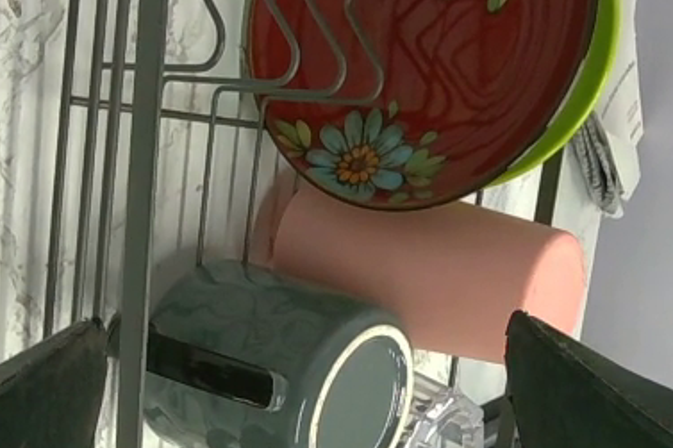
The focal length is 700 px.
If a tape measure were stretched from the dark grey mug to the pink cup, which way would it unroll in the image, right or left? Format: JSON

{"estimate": "right"}

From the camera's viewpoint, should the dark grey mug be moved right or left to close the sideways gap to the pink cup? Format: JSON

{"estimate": "right"}

